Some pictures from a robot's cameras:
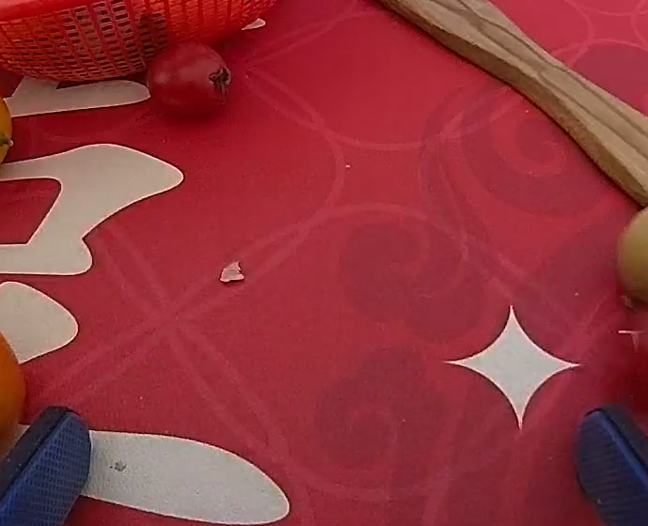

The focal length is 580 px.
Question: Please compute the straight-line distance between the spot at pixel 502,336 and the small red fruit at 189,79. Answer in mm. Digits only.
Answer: 109

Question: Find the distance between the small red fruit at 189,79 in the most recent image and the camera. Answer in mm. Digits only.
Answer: 156

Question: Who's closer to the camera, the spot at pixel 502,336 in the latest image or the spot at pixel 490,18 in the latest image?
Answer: spot at pixel 502,336 in the latest image

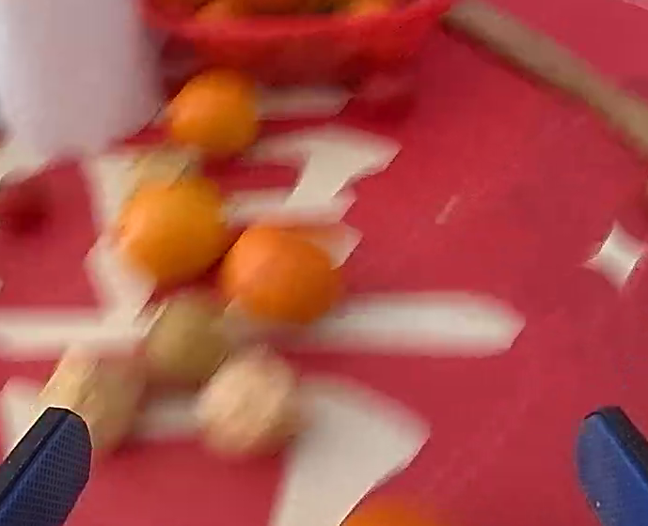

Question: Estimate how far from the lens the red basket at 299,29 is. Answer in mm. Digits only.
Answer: 206

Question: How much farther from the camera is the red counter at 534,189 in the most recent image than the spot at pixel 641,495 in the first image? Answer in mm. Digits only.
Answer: 145

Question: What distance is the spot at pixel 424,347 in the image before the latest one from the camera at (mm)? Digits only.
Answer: 126

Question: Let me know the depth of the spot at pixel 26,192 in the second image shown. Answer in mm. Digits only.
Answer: 206

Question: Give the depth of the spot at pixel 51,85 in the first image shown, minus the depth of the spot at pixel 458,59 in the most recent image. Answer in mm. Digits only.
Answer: -102

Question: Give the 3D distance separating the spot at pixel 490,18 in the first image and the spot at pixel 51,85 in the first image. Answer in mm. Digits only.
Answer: 159

